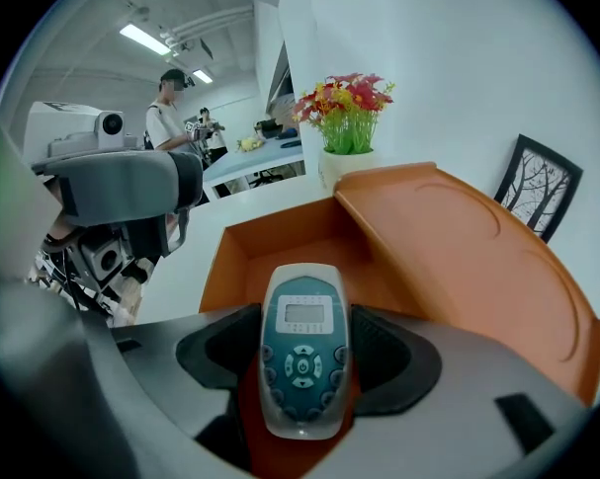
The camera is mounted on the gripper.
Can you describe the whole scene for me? A wrist-mounted view looks down on a pale surface in a bright, white-walled room. In front are an open orange box, a teal and white handheld device, a pot of red and yellow flowers and a framed picture of bare trees. Other robot equipment is on the left, and two people stand in the background.
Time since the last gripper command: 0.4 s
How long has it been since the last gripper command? 0.4 s
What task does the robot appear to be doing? Moving a handheld device into or out of a box
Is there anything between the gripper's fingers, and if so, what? Yes, a teal and white handheld device with a small screen and buttons is between the fingers.
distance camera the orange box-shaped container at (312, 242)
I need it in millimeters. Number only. 177
